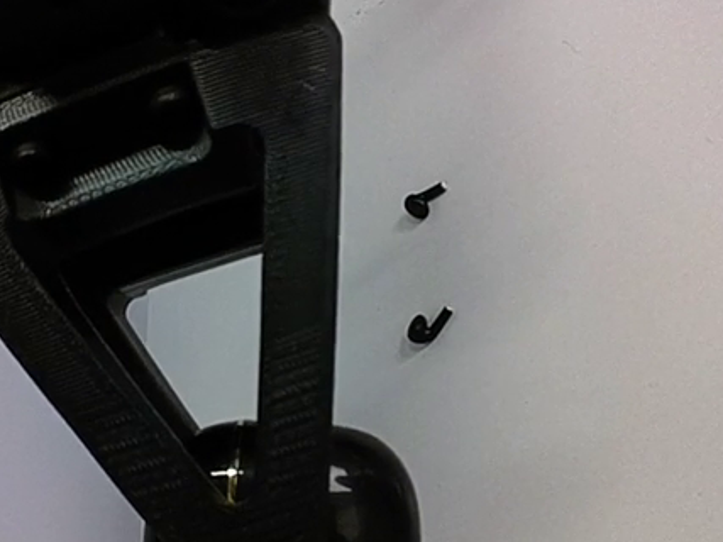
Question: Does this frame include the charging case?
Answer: Yep

